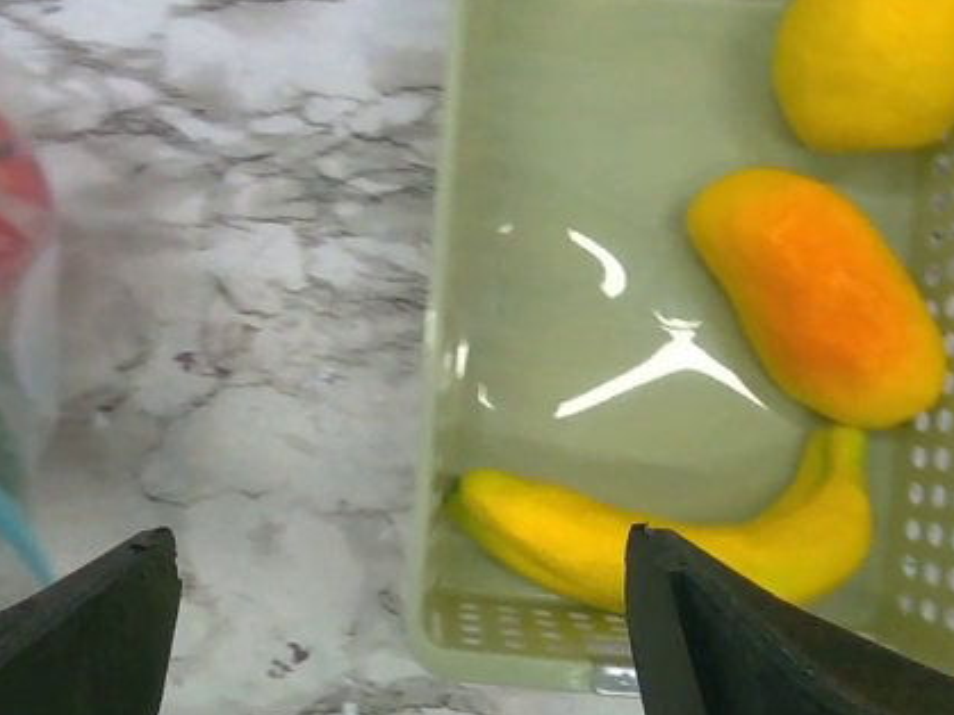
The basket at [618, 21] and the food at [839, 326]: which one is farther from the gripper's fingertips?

The basket

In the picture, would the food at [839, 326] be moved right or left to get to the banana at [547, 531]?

Left

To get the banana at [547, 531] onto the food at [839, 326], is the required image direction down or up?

Up

